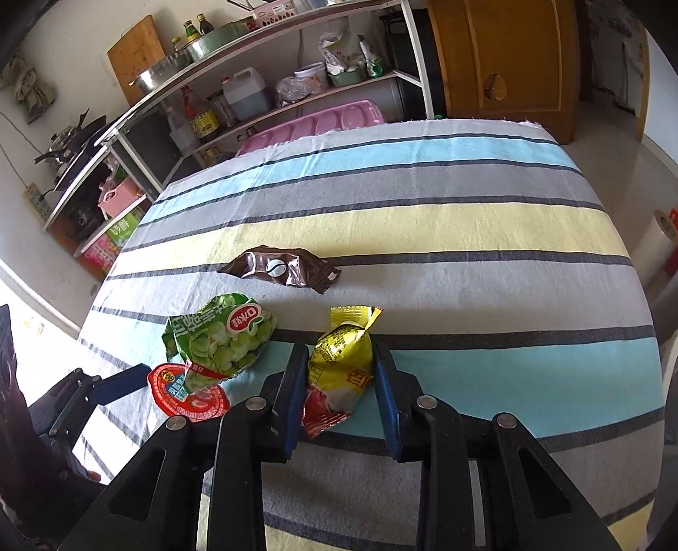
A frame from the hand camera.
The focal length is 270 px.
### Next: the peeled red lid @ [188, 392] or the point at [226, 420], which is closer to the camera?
The point at [226, 420].

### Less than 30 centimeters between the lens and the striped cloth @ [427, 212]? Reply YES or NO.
YES.

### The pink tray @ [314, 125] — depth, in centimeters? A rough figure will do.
Around 83 centimeters.

